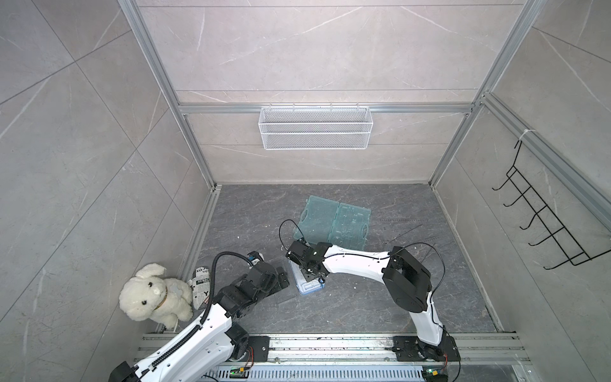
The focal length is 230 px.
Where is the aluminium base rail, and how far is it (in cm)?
(284, 349), 76.5 cm
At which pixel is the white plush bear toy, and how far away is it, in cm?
(172, 301), 76.2 cm
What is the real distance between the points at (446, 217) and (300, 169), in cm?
77.2
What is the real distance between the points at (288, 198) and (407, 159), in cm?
63.1
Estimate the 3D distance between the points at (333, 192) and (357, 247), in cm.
33.4
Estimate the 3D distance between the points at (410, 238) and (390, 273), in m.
0.594
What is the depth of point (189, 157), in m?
1.064
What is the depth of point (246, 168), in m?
1.206
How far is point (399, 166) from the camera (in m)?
1.196
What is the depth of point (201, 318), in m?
0.509
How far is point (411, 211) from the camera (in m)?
1.122
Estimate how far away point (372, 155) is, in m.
1.144
